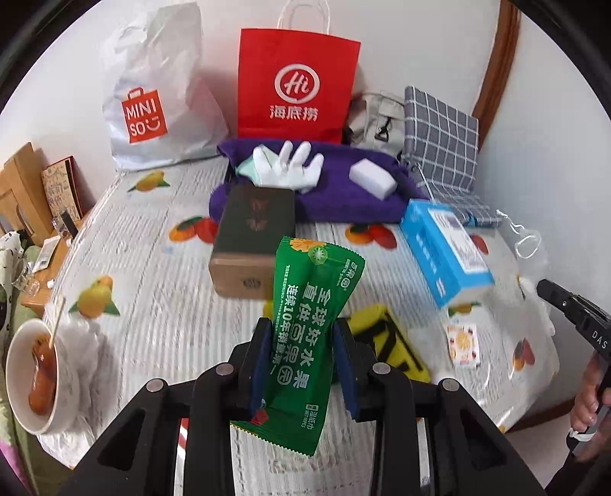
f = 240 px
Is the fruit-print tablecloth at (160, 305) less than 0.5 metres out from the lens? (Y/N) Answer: Y
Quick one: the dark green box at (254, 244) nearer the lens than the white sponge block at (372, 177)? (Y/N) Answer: Y
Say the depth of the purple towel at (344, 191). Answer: 39.1 centimetres
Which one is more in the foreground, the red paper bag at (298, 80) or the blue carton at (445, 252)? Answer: the blue carton
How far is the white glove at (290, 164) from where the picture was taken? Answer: 34.6 centimetres
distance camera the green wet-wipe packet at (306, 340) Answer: 11.4 centimetres
